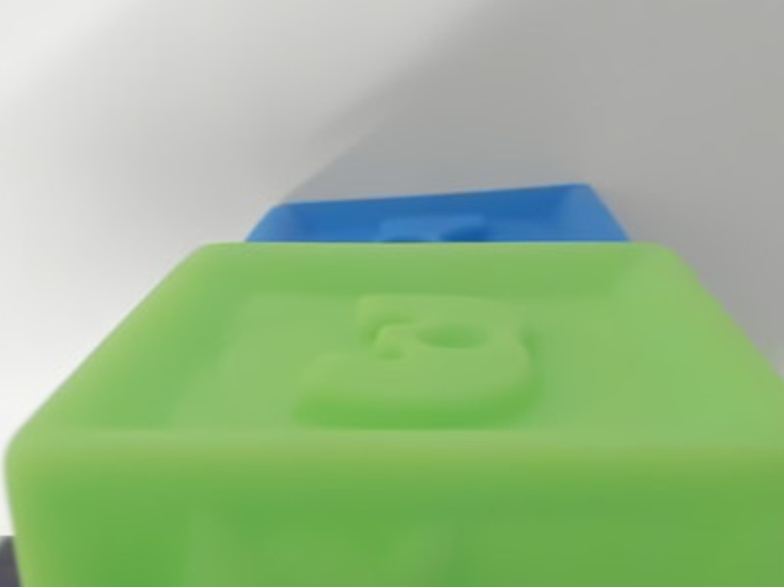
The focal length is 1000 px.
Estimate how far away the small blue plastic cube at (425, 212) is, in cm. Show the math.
Physical span ≈ 5.5 cm
Opposite edges: (268, 212), (609, 212)
Apparent span = 609 - 268 = 341 px
Depth = focal length × physical span / apparent span = 1000 × 5.5 / 341 = 16.1 cm
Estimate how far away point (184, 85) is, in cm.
16.0
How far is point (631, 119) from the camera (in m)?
0.161
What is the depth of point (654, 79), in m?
0.159
